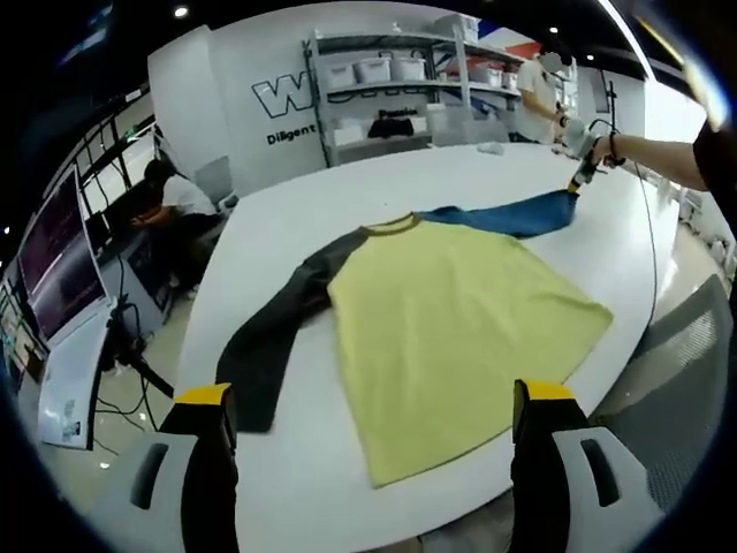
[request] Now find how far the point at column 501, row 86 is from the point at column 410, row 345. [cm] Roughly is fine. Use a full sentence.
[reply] A straight line from the point at column 410, row 345 to the point at column 501, row 86 would be 341 centimetres long.
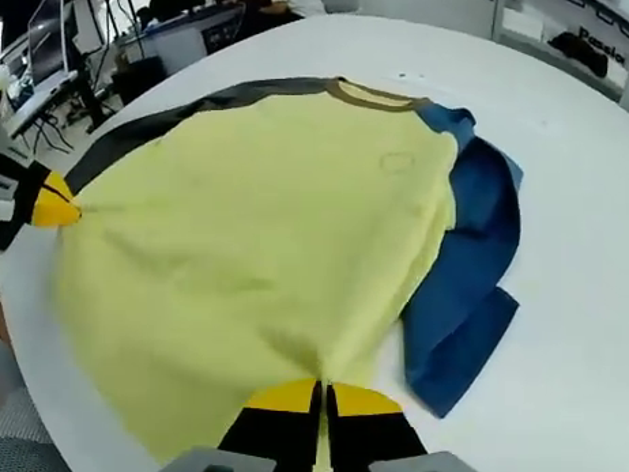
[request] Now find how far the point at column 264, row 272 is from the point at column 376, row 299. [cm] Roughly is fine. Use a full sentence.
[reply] A straight line from the point at column 376, row 299 to the point at column 264, row 272 would be 7 centimetres long.
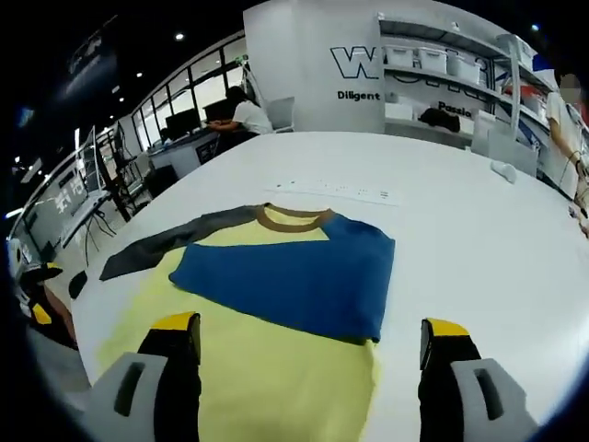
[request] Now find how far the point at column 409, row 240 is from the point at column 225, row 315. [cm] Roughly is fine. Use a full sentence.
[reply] A straight line from the point at column 225, row 315 to the point at column 409, row 240 would be 18 centimetres long.
